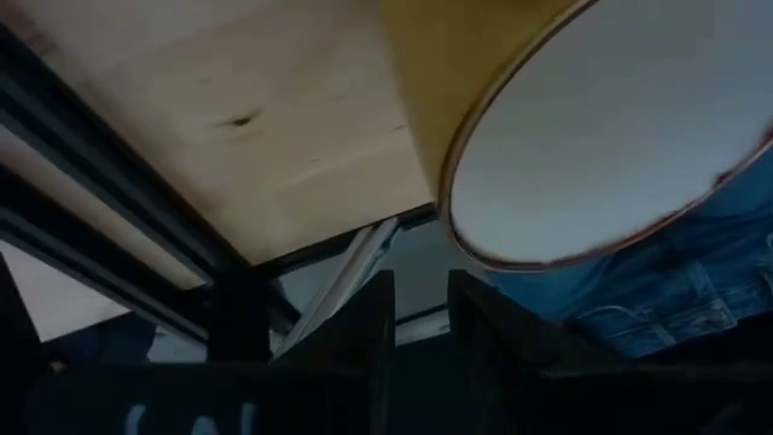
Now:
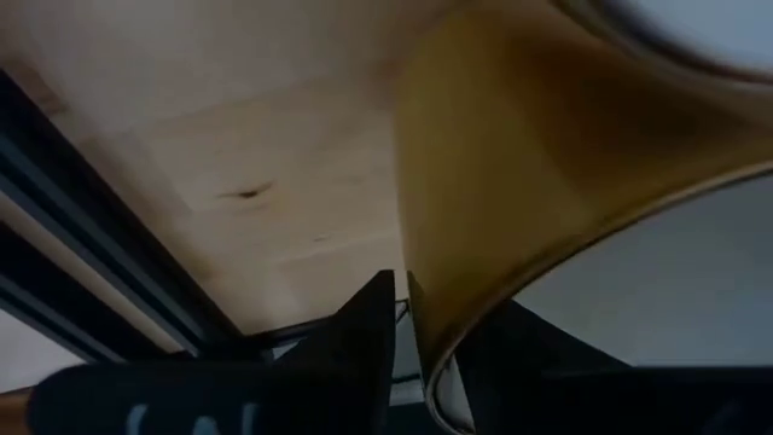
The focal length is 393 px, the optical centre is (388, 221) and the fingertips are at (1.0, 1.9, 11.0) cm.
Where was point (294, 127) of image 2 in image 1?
[275, 50]
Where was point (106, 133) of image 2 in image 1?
[98, 75]
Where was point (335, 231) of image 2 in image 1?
[326, 152]
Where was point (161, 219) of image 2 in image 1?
[160, 154]
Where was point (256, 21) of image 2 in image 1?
out of view
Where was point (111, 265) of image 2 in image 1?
[120, 197]
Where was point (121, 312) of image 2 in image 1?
[133, 251]
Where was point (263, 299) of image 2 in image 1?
[266, 228]
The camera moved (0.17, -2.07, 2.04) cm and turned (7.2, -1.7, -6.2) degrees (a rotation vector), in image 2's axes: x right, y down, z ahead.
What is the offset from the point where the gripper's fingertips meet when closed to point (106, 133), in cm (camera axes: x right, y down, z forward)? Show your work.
In image 1: (98, 75)
Lens distortion: small
With the camera's turn undone = (98, 75) rotated by (-7.2, 1.7, 6.2) degrees = (141, 104)
Parallax in x = 141 - 106 = 35 px
Pixels from centre = 141 - 388 = -247 px
Depth = (focal length * move right - pixels from centre * move ahead) / parallax = (393 * 0.17 - (-247) * 2.04) / 35 = (66.81 - (-503.88)) / 35 = 570.69 / 35 = 16.3 cm
Right of the camera: about -11.9 cm
Down from the camera: about -3.7 cm
From the fingertips = (right, down, depth) - fingertips = (-11.9, -3.7, 16.3) - (1.0, 1.9, 11.0) = (-12.9, -5.6, 5.3) cm
Between the fingers? no
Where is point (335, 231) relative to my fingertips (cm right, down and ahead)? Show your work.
In image 1: (326, 152)
Lens distortion: small
With the camera's turn undone = (326, 152) rotated by (-7.2, 1.7, 6.2) degrees = (344, 197)
Parallax in y = 197 - 231 = -34 px
Pixels from centre = 197 - 221 = -24 px
Depth = (focal length * move down - pixels from centre * move ahead) / parallax = (393 * (-2.07) - (-24) * 2.04) / (-34) = (-813.51 - (-48.96)) / (-34) = -764.55 / (-34) = 22.5 cm
Right of the camera = (x - centre x) * depth / focal length = (335 - 388) * 22.5 / 393 = -3.0 cm
Down from the camera = (y - centre y) * depth / focal length = (231 - 221) * 22.5 / 393 = 0.6 cm
From the fingertips = (right, down, depth) - fingertips = (-3.0, 0.6, 22.5) - (1.0, 1.9, 11.0) = (-4.0, -1.3, 11.5) cm
Between the fingers? no
